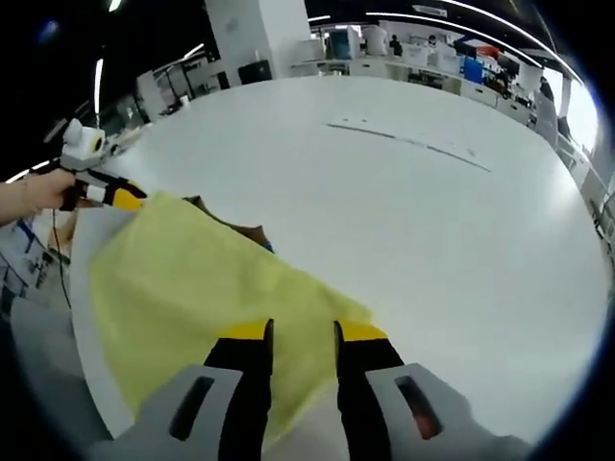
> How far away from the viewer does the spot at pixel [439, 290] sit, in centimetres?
Its depth is about 12.4 centimeters.
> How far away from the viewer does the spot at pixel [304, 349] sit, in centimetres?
Its depth is about 11.5 centimeters.
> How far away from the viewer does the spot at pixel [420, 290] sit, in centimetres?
Its depth is about 12.8 centimeters.
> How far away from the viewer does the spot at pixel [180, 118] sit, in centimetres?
Its depth is about 77.3 centimeters.
